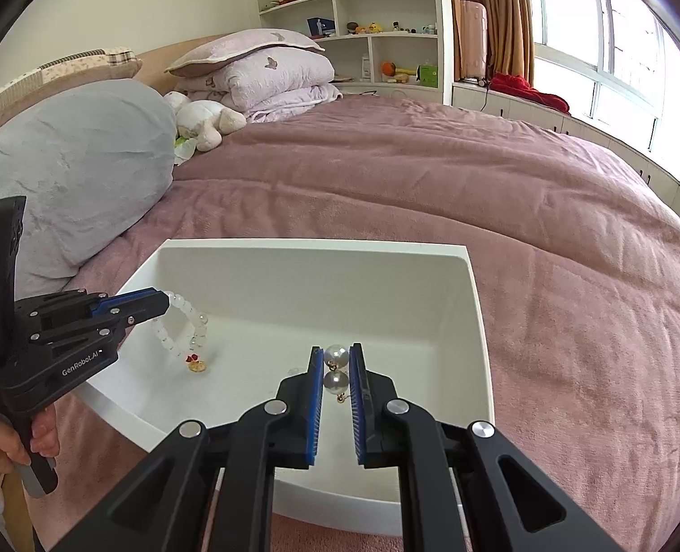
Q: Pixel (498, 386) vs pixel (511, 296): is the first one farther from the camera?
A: no
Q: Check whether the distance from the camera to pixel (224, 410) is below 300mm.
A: yes
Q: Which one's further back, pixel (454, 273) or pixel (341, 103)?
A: pixel (341, 103)
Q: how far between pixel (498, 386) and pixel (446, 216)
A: around 255mm
